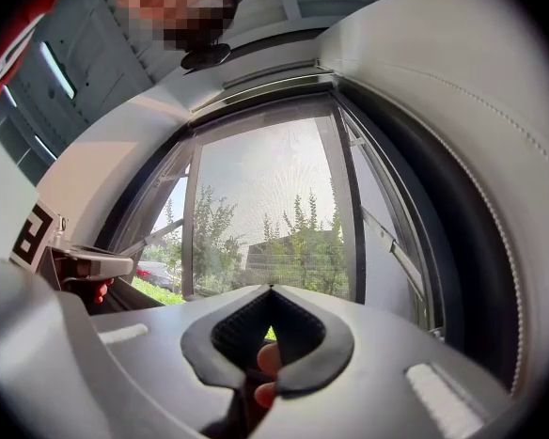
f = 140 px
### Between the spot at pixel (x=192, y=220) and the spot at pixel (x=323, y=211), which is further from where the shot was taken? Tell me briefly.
Probably the spot at pixel (x=192, y=220).

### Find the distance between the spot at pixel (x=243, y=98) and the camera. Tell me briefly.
That's 0.522 m.

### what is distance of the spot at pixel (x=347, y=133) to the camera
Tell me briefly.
0.407 m, roughly.

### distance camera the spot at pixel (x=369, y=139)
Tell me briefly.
Estimated at 0.222 m.

